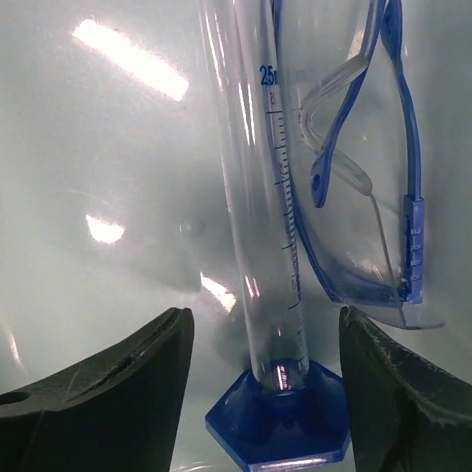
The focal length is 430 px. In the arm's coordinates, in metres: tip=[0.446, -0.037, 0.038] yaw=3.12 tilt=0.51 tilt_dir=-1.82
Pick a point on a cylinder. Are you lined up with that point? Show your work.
Cylinder: pixel (255, 200)
Where the gripper would land: (264, 316)
Offset right in the picture ≈ -0.003 m
Offset up in the picture ≈ 0.042 m
Picture right, in the arm's axes = (cos(yaw), sin(yaw)) = (cos(3.12), sin(3.12)) = (-1.000, 0.022)
Picture up, in the arm's axes = (-sin(yaw), cos(yaw)) = (-0.022, -1.000)
Move = offset right * picture right + offset up * picture up = -0.003 * (-1.000, 0.022) + 0.042 * (-0.022, -1.000) = (0.002, -0.042) m
New position = tip + move = (0.446, -0.037) + (0.002, -0.042) = (0.448, -0.079) m
Length of the move = sqrt(0.002^2 + (-0.042)^2) = 0.042 m
Lined up (within 0.02 m)? 0.042 >= 0.02, so no
